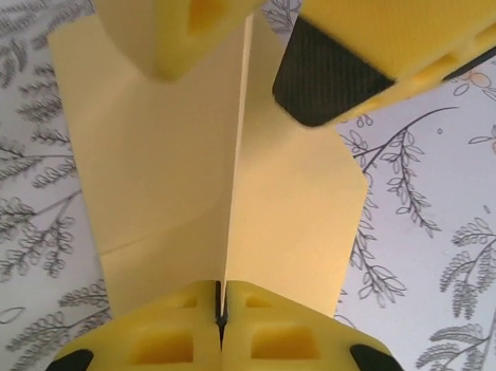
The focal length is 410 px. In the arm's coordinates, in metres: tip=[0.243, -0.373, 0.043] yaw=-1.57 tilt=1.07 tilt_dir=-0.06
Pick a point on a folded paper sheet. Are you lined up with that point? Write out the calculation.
Folded paper sheet: at (157, 163)
Spot straight below the gripper: (210, 327)
Error right in the picture ≈ -0.018 m
Error up in the picture ≈ 0.050 m
Picture right, in the arm's axes = (cos(yaw), sin(yaw)) = (cos(-1.57), sin(-1.57)) = (0.001, -1.000)
Picture up, in the arm's axes = (-sin(yaw), cos(yaw)) = (1.000, 0.001)
Move = error right · picture right + error up · picture up = -0.018 · (0.001, -1.000) + 0.050 · (1.000, 0.001) = (0.050, 0.018) m
New position = tip + move = (0.243, -0.373) + (0.050, 0.018) = (0.293, -0.355) m
Length of the move = √(0.050² + 0.018²) = 0.053 m
Lined up (within 0.02 m)? 0.053 ≥ 0.02, so no
